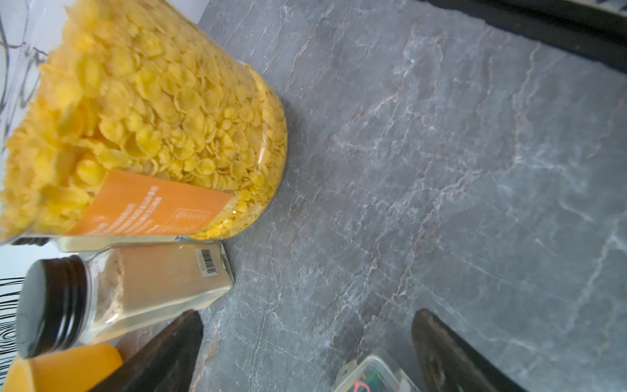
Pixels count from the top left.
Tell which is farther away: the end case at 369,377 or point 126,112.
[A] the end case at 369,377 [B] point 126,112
[A]
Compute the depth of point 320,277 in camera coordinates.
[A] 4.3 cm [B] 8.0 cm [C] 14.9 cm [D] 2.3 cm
[C]
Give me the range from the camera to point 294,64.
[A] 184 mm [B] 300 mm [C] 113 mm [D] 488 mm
[A]
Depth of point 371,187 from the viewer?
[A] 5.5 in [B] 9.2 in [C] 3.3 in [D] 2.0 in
[A]
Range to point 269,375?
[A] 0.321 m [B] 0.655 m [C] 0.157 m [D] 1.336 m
[C]
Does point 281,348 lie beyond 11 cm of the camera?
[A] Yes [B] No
[A]
